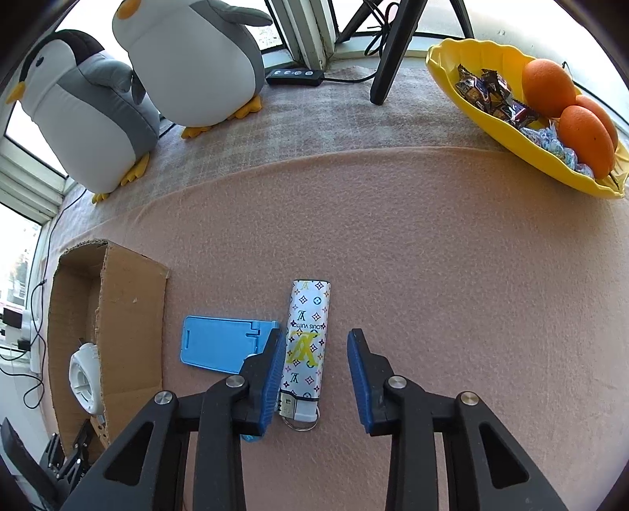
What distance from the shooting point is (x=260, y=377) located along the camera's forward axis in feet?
0.268

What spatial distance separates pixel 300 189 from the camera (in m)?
0.169

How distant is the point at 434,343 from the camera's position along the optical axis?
124 millimetres

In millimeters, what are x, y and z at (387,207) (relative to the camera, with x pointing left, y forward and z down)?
(-47, 151, -43)

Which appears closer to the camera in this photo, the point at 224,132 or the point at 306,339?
the point at 306,339

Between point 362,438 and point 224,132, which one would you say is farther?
point 224,132

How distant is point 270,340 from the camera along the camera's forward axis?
106 mm

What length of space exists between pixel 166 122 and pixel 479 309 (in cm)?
42.9

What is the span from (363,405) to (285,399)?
0.206ft

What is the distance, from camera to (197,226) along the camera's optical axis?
18.3 cm

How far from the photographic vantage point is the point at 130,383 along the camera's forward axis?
4.63 inches

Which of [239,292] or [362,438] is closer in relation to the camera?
[362,438]

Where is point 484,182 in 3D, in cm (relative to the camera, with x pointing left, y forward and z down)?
(-12.6, 14.0, -6.8)

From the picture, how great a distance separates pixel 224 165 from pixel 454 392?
25.2cm

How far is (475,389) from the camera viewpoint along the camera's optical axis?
11.1cm

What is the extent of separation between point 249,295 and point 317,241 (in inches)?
2.24

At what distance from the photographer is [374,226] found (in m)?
0.150

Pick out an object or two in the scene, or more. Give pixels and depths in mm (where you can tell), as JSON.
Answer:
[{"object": "tripod leg", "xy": [393, 51]}, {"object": "patterned silver lighter", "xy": [307, 346], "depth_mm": 128}, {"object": "blue phone stand", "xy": [224, 348], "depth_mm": 145}, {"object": "box", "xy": [130, 315], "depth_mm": 129}, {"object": "yellow tray", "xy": [511, 130]}, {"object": "power strip", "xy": [295, 77], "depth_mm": 203}]
